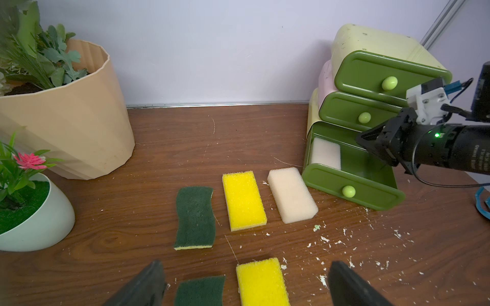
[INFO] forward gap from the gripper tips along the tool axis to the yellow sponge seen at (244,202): 0.211 metres
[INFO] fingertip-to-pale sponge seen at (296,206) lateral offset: Right by 0.104 metres
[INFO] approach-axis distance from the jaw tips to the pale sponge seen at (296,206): 0.210 metres
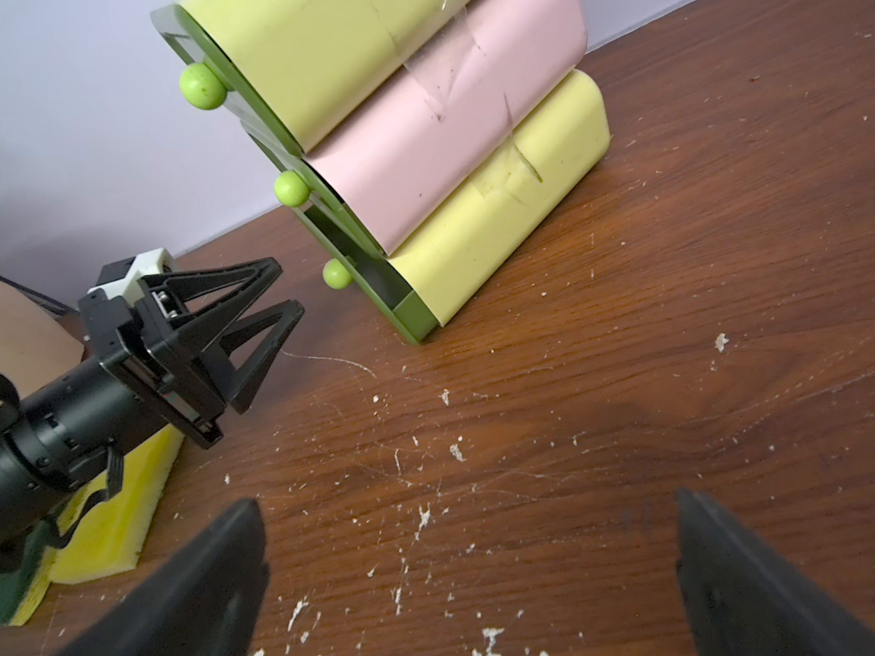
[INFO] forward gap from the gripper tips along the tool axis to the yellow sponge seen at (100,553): 0.134 metres
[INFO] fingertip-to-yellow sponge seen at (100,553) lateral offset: Left by 0.262 metres
